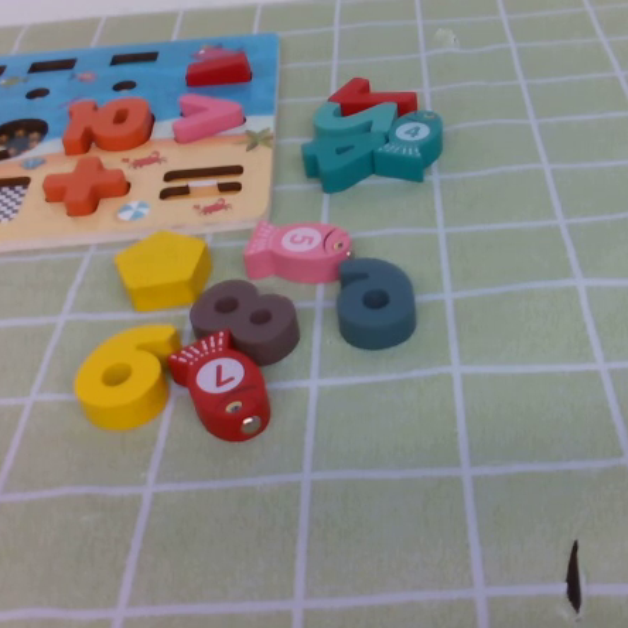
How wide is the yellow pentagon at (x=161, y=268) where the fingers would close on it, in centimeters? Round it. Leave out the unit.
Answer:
3
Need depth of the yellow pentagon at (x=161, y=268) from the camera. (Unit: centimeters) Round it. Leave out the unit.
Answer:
32
